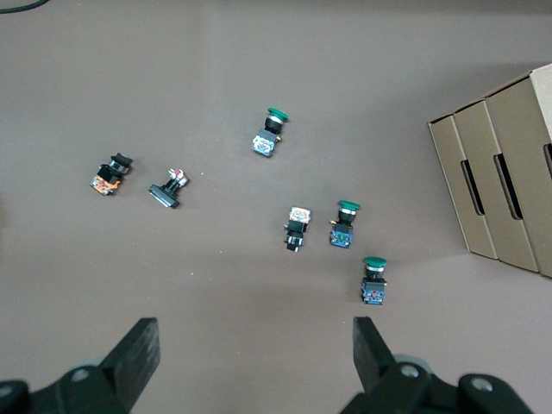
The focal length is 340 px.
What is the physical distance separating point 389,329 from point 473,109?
0.385 metres

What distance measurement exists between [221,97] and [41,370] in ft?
2.019

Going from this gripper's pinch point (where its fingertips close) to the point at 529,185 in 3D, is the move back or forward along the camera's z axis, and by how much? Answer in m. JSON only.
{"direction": "forward", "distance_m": 0.216}

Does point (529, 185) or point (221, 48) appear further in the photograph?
point (221, 48)

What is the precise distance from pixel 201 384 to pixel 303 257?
30.5 cm

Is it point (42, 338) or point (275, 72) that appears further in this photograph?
point (42, 338)

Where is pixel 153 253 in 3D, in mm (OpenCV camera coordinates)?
(-228, 82, 607)

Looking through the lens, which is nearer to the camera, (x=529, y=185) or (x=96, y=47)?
(x=529, y=185)

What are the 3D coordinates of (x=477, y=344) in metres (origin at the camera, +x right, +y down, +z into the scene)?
(0.354, 0.242, 0.587)

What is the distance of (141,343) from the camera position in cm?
13.1

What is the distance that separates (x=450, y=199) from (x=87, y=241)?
657 millimetres

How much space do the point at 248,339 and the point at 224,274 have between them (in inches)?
4.99

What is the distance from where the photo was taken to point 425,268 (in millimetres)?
584

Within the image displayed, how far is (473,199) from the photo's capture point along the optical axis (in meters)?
0.511

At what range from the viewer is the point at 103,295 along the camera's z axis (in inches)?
24.28

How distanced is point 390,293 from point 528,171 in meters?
0.301

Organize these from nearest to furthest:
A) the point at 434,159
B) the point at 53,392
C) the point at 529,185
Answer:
the point at 53,392 → the point at 529,185 → the point at 434,159

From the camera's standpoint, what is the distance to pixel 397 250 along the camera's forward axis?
58.5 centimetres

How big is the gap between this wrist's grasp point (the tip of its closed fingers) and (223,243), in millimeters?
445

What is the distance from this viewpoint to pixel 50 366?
0.630 metres

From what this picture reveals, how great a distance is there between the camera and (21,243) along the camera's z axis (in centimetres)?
61.9

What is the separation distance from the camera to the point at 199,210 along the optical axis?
1.965 feet

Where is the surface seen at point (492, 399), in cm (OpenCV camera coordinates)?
(5.9, 5.2, 9.0)

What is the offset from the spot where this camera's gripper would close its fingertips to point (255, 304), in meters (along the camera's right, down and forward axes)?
(-0.030, 0.113, 0.439)

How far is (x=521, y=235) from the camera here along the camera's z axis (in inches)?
16.60

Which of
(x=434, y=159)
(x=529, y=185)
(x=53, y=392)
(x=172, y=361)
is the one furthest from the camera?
(x=172, y=361)

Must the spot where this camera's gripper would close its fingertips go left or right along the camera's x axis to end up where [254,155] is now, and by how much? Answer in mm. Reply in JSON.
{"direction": "left", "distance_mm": 30}
